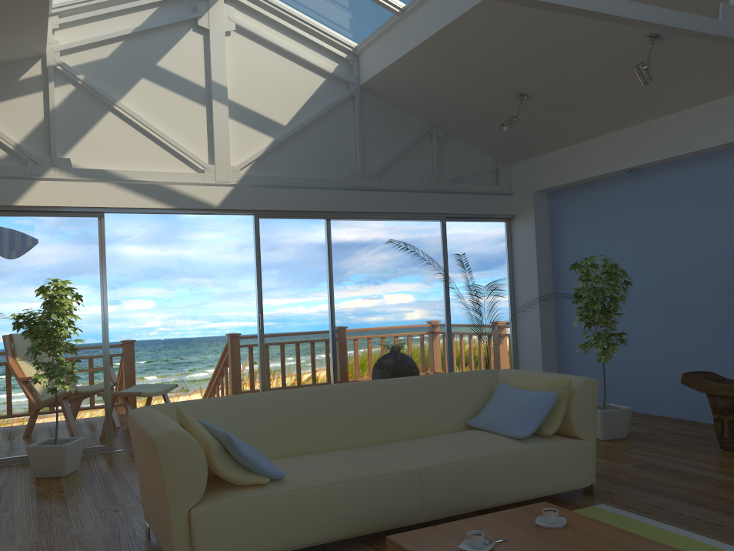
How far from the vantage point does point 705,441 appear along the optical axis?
196 inches

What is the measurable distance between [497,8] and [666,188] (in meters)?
2.24

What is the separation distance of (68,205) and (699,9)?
4.77 meters

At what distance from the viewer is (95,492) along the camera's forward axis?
14.1 ft

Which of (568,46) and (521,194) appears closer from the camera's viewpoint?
(568,46)

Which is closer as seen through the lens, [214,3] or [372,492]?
[372,492]

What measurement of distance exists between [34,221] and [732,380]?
5426 mm

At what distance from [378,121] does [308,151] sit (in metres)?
0.84

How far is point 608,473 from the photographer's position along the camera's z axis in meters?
4.21

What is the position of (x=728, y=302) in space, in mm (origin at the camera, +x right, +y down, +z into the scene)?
(2868, 217, 5443)

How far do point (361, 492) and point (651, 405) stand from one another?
3999 mm

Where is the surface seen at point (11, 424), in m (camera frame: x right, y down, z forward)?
(-2.77, 1.16, 5.28)

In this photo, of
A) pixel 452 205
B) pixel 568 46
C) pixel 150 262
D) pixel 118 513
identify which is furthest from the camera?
pixel 150 262

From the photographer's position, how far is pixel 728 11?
3.12 m

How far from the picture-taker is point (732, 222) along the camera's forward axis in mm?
5393

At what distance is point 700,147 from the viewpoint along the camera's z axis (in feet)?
17.8

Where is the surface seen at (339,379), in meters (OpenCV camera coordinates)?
(-0.26, 0.99, 6.48)

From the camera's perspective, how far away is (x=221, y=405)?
359cm

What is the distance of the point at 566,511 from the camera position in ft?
9.40

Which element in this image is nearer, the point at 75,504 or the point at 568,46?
the point at 75,504

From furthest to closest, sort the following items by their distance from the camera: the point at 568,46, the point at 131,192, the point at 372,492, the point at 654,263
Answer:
1. the point at 654,263
2. the point at 131,192
3. the point at 568,46
4. the point at 372,492

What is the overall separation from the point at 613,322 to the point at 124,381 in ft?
17.0

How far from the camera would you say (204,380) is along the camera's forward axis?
12.4 metres
